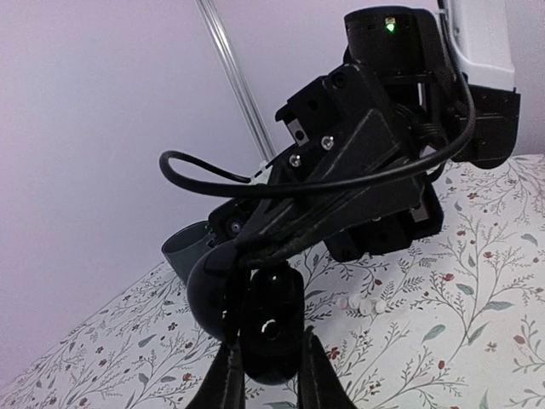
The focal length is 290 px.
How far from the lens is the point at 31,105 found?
40.5cm

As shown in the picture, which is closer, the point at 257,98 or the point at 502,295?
the point at 502,295

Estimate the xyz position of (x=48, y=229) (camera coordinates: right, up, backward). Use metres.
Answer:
(-0.413, -0.054, -0.431)

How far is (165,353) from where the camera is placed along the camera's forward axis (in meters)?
0.318

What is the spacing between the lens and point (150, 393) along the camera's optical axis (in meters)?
0.258

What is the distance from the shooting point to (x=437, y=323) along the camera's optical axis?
0.216 meters

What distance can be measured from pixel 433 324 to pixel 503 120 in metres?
0.180

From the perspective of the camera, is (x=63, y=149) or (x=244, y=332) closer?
(x=244, y=332)

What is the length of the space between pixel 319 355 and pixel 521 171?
19.11 inches

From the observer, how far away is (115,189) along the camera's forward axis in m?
0.536

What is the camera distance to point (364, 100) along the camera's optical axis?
12.0cm

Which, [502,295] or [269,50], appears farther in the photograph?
[269,50]

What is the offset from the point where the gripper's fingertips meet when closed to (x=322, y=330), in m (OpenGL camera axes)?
(0.053, -0.079, -0.178)

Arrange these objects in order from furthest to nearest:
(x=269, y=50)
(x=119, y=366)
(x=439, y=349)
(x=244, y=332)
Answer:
1. (x=269, y=50)
2. (x=119, y=366)
3. (x=439, y=349)
4. (x=244, y=332)

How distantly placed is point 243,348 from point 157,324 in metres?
0.371

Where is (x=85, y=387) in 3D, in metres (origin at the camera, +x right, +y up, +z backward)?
(-0.252, -0.255, -0.285)

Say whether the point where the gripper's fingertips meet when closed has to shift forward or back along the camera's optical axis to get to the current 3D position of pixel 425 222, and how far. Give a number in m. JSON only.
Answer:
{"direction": "forward", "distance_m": 0.045}

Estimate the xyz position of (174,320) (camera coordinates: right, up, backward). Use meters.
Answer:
(-0.137, -0.173, -0.380)

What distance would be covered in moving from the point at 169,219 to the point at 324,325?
1.492ft

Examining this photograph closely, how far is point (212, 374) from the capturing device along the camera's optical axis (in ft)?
0.228

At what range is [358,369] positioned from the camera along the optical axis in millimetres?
211

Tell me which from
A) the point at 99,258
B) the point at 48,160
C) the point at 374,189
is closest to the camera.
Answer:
the point at 374,189

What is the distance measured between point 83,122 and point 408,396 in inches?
25.57

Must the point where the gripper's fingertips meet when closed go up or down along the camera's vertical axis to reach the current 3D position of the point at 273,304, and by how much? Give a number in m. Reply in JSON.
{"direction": "up", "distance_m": 0.018}

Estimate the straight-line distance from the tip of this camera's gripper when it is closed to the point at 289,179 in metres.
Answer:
0.077

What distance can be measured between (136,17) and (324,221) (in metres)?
0.729

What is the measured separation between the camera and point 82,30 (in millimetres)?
464
